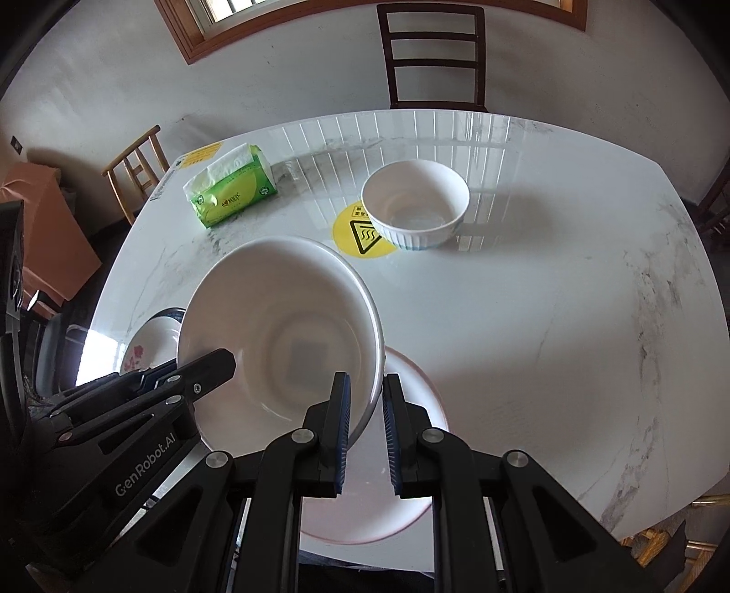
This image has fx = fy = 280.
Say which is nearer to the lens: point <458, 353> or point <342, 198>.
Point <458, 353>.
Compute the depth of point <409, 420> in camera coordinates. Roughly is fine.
88 millimeters.
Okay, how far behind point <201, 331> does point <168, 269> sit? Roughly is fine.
248 millimeters.
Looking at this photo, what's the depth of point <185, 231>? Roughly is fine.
418 millimeters.
